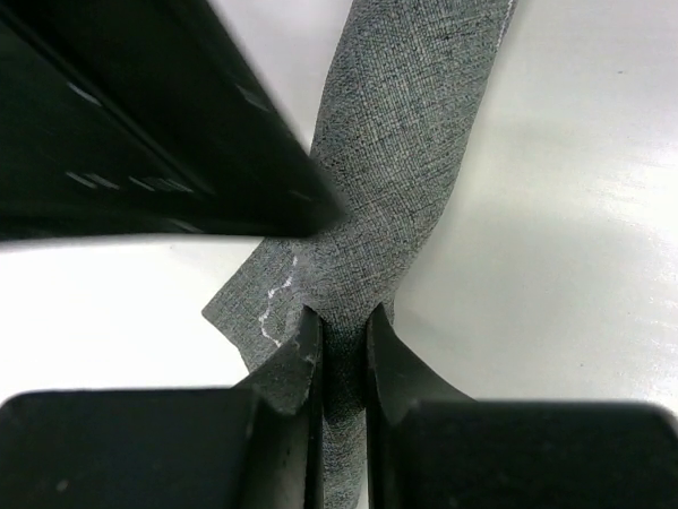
Question: distance from camera to the white table seen at 594,208 (meters)? Return JSON.
Answer: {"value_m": 0.126}

Question: Note to self: check how much farther the point at 528,256 is from the camera than the point at 211,98. Measure in meters. Return JSON.
Answer: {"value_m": 0.056}

Question: Between the point at 410,370 and the napkin seen at 408,118, which is nearer the lens? Return JSON.
Answer: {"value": "point at 410,370"}

Question: Depth check: which is nearer the camera, the point at 151,327 or the point at 191,1? Return JSON.
Answer: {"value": "point at 191,1"}

